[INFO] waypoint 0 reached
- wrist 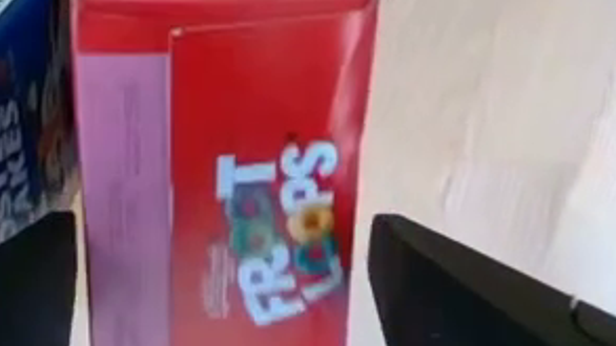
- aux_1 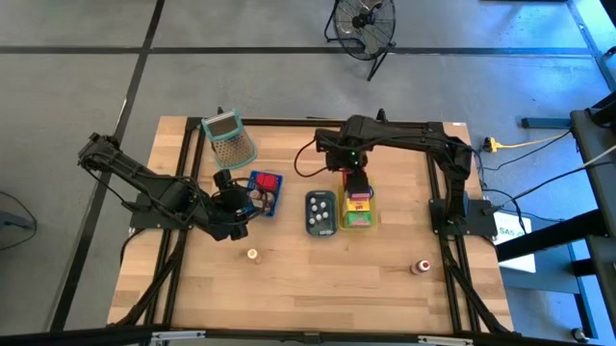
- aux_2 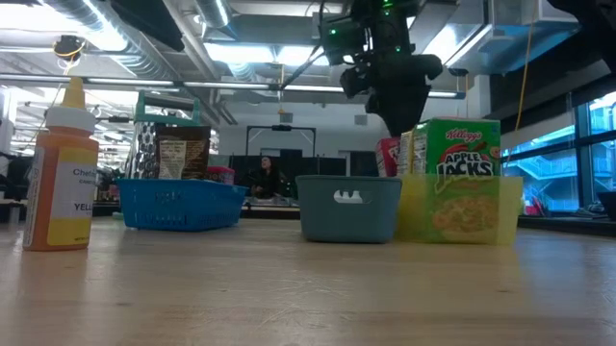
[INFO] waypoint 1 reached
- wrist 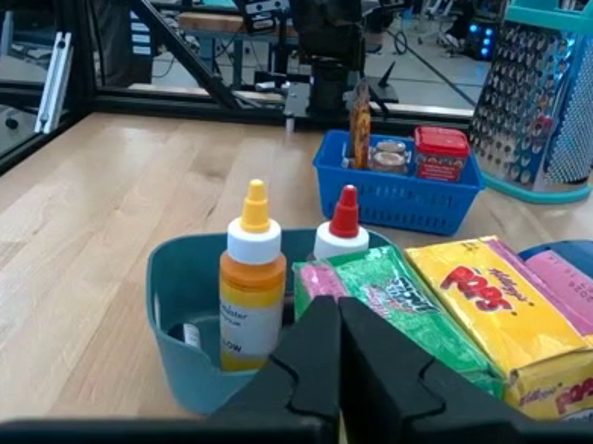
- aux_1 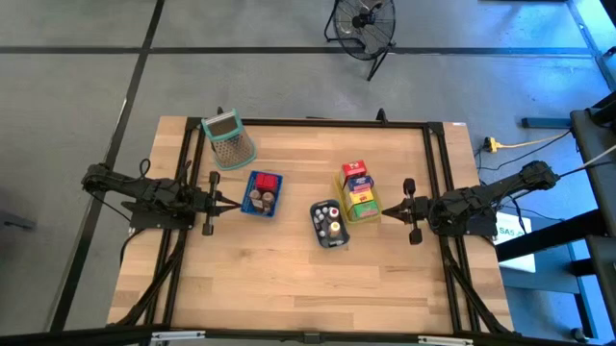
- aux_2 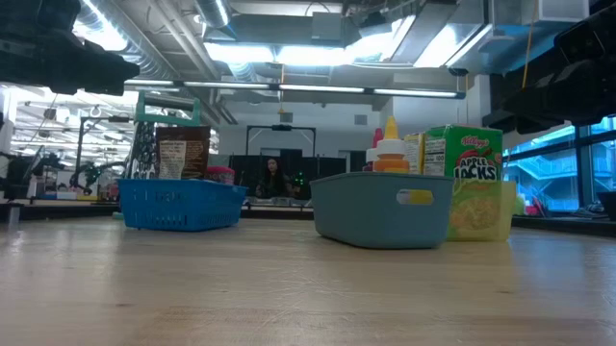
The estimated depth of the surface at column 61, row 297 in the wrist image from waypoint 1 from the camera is 34 centimetres.
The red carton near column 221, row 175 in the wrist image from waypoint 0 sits 10 centimetres from the camera.
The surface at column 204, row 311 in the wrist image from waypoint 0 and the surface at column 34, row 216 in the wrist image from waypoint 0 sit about 5 centimetres from each other.
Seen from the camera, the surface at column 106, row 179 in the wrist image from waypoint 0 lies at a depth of 10 centimetres.
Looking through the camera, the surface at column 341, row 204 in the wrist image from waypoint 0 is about 11 centimetres away.
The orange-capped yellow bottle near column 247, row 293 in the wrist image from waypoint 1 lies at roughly 25 centimetres from the camera.
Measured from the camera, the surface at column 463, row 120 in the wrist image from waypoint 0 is 27 centimetres away.
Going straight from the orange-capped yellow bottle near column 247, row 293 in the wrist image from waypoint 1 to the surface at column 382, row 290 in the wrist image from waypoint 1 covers 11 centimetres.
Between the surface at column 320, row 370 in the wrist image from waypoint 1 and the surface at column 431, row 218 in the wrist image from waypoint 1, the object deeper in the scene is the surface at column 431, row 218 in the wrist image from waypoint 1.
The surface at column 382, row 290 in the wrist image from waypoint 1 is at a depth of 16 centimetres.
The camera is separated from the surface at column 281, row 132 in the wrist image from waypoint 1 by 71 centimetres.
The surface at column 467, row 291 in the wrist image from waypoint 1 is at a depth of 16 centimetres.
